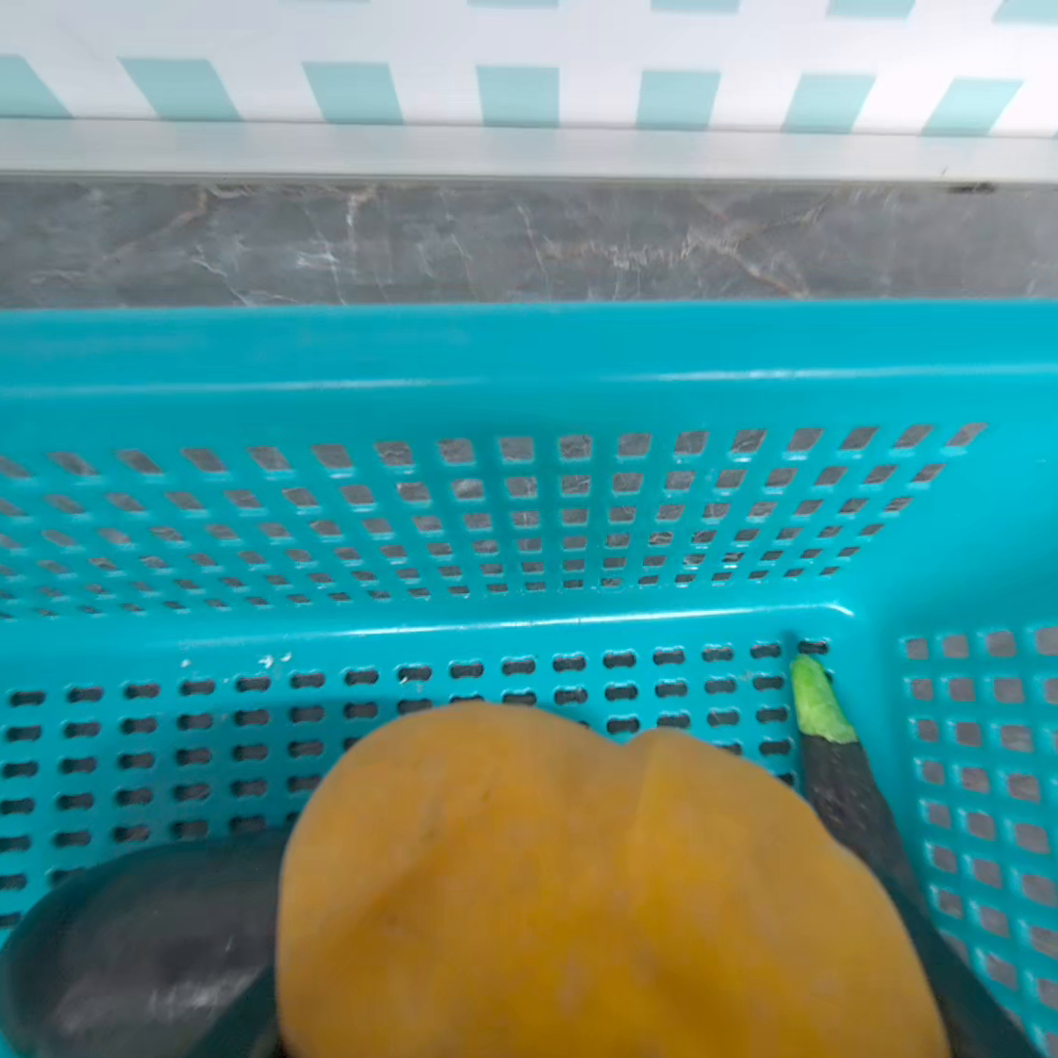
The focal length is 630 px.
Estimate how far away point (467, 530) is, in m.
0.140
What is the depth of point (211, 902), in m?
0.134
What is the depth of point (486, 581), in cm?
16.9
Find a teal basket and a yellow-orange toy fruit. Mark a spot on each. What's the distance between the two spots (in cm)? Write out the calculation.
Teal basket: at (92, 559), depth ~ 14.1 cm
Yellow-orange toy fruit: at (463, 976), depth ~ 6.2 cm
Difference across the image ~ 10.8 cm
Depth difference = 14.1 - 6.2 = 7.9 cm
Total distance = sqrt(difference across the image**2 + depth difference**2) = sqrt(10.8**2 + 7.9**2) = 13.4 cm
